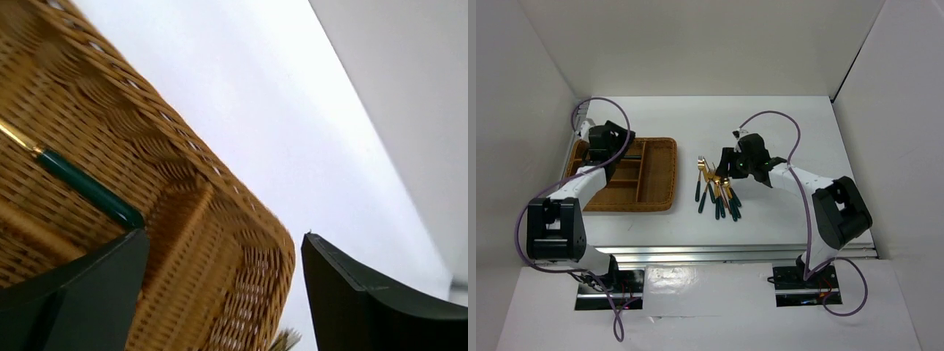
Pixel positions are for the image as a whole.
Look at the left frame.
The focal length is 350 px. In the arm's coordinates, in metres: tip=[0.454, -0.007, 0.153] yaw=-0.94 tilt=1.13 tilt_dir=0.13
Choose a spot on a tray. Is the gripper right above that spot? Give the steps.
Tray: pixel (249, 228)
Spot straight below the gripper: (91, 227)
Gap right in the image ≈ 0.121 m
Gap up in the image ≈ -0.002 m
Image right, in the arm's axes = (cos(yaw), sin(yaw)) = (cos(-0.94), sin(-0.94)) = (0.590, -0.808)
Image up, in the arm's axes = (-sin(yaw), cos(yaw)) = (0.808, 0.590)
Move = gap right × image right + gap up × image up = 0.121 × (0.590, -0.808) + (-0.002) × (0.808, 0.590) = (0.070, -0.099) m
New position = tip + move = (0.454, -0.007) + (0.070, -0.099) = (0.524, -0.106) m
Distance to move = √(0.070² + (-0.099)²) = 0.121 m
Lined up (within 0.02 m)? 0.121 ≥ 0.02, so no
